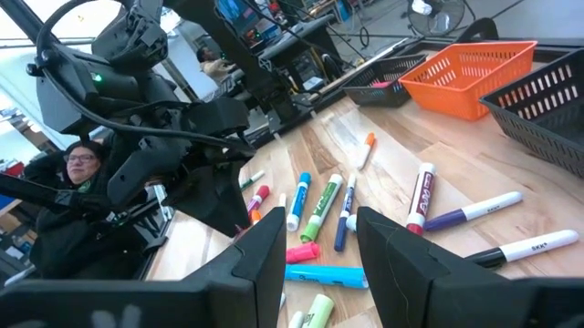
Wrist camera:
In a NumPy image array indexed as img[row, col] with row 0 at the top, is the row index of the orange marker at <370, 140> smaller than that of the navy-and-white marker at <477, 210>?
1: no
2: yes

2

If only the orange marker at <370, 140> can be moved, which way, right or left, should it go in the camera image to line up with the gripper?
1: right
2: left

2

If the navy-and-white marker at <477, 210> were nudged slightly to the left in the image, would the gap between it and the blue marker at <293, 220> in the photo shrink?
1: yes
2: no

1

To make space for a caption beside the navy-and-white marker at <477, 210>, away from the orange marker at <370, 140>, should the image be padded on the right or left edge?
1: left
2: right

2

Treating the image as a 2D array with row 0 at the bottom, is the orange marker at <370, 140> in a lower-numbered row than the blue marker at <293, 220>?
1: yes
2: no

2

